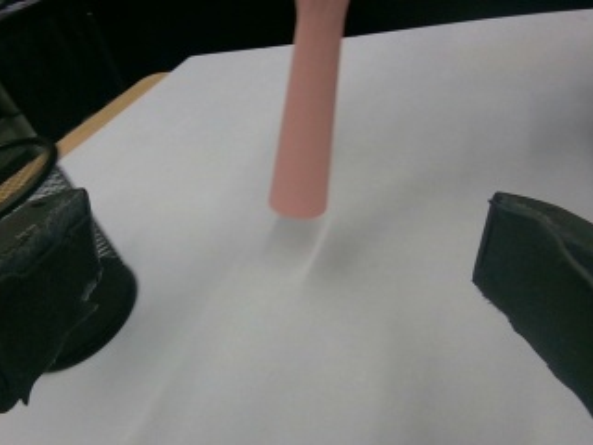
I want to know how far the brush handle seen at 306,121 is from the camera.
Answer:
0.19 metres
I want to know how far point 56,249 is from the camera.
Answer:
0.07 metres
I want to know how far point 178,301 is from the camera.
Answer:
0.23 metres
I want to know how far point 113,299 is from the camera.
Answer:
0.22 metres
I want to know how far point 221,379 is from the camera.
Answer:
0.19 metres
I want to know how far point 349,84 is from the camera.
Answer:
0.40 metres
